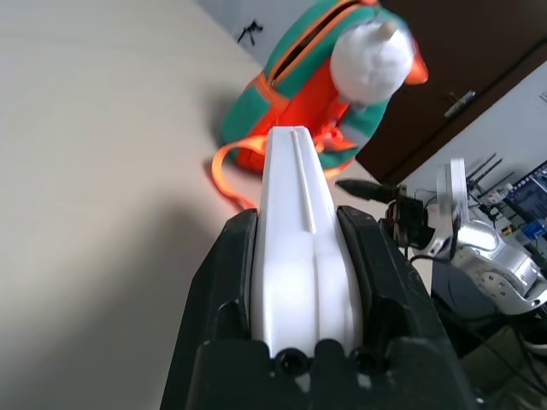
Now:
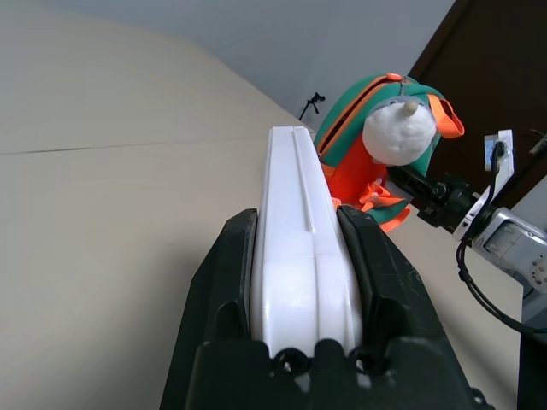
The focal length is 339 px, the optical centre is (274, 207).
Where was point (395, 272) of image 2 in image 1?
on the gripper
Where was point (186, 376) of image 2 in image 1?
on the gripper
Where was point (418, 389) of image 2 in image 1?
on the gripper
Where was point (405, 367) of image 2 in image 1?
on the gripper
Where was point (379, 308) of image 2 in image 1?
on the gripper
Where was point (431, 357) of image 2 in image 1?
on the gripper
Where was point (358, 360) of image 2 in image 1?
on the gripper
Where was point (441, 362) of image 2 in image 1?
on the gripper
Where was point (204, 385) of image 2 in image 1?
on the gripper
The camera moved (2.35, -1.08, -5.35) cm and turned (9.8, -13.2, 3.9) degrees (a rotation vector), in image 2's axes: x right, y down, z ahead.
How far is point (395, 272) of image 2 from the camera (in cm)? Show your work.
Same point in image 1: it moves with the camera, so can't triangulate
Depth by eye ≈ 8.5 cm
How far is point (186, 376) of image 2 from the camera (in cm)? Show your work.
Same point in image 1: it moves with the camera, so can't triangulate
Depth by eye ≈ 6.5 cm
